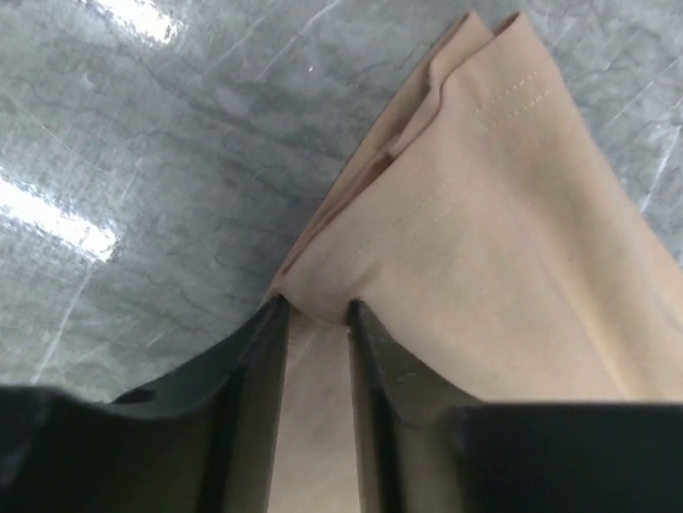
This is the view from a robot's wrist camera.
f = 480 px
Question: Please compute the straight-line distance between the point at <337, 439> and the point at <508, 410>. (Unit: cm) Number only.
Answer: 15.7

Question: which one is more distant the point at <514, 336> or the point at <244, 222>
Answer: point at <514, 336>

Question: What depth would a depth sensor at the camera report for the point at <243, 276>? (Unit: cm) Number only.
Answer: 14.8

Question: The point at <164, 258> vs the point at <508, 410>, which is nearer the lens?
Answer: point at <508, 410>

